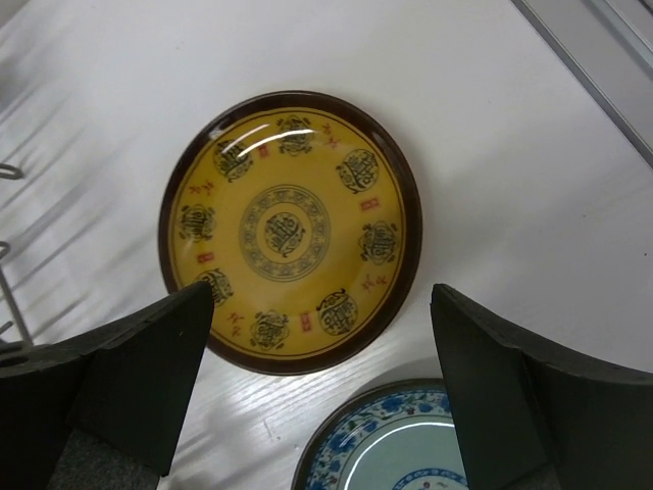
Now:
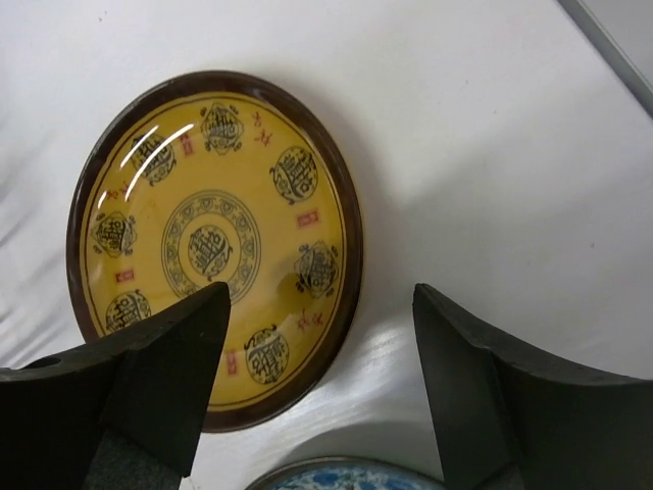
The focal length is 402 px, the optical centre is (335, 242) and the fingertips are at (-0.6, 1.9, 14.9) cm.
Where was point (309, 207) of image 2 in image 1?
[371, 195]
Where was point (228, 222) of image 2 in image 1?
[300, 209]
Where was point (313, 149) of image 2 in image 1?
[376, 150]
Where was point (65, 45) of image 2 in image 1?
[143, 68]
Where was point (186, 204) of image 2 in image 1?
[262, 196]
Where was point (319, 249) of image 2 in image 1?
[380, 227]
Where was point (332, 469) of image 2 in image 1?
[398, 394]
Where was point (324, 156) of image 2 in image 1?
[386, 156]
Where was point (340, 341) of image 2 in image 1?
[404, 295]
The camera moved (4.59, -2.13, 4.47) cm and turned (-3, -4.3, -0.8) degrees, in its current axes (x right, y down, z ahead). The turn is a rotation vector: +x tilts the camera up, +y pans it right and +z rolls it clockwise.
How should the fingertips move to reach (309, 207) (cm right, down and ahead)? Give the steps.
Match in image 1: (371, 195)
Lens distortion: small
Corrected for the turn = (371, 195) rotated by (3, 4.3, 0.8) degrees = (403, 174)
Shift in x = 403 - 309 = 94 px
Pixels from centre = 403 - 335 = 68 px
Depth = (focal length · move right - pixels from centre · move ahead) / shift = (402 · 4.59 - 68 · 4.47) / 94 = (1845.18 - 303.96) / 94 = 1541.22 / 94 = 16.4 cm
Right of the camera = (x - centre x) · depth / focal length = (309 - 335) · 16.4 / 402 = -1.1 cm
Down from the camera = (y - centre y) · depth / focal length = (207 - 242) · 16.4 / 402 = -1.4 cm
Offset = (right, down, depth) - fingertips = (-1.1, -1.4, 16.4) - (-0.6, 1.9, 14.9) = (-0.5, -3.3, 1.5) cm
Is that point where the fingertips would close? no
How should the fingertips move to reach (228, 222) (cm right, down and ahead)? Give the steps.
Match in image 1: (300, 209)
Lens distortion: small
Corrected for the turn = (300, 209) rotated by (3, 4.3, 0.8) degrees = (331, 188)
Shift in x = 331 - 228 = 103 px
Pixels from centre = 331 - 335 = -4 px
Depth = (focal length · move right - pixels from centre · move ahead) / shift = (402 · 4.59 - (-4) · 4.47) / 103 = (1845.18 - (-17.88)) / 103 = 1863.06 / 103 = 18.1 cm
Right of the camera = (x - centre x) · depth / focal length = (228 - 335) · 18.1 / 402 = -4.8 cm
Down from the camera = (y - centre y) · depth / focal length = (222 - 242) · 18.1 / 402 = -0.9 cm
Offset = (right, down, depth) - fingertips = (-4.8, -0.9, 18.1) - (-0.6, 1.9, 14.9) = (-4.2, -2.8, 3.2) cm
Is that point where the fingertips would close? no
